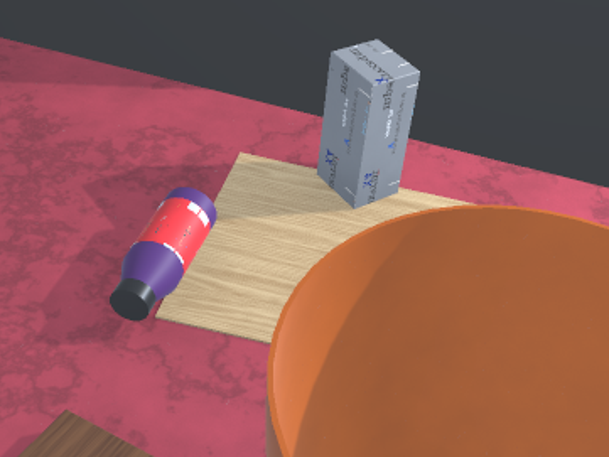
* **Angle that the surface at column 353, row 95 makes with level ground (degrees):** 90
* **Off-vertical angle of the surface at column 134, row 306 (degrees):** 1
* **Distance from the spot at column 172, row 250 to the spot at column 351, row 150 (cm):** 18.4
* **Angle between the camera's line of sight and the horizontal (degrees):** 40
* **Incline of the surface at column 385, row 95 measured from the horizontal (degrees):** 90
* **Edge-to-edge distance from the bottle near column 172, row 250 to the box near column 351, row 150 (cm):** 12.2
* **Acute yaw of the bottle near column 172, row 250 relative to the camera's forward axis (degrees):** 13
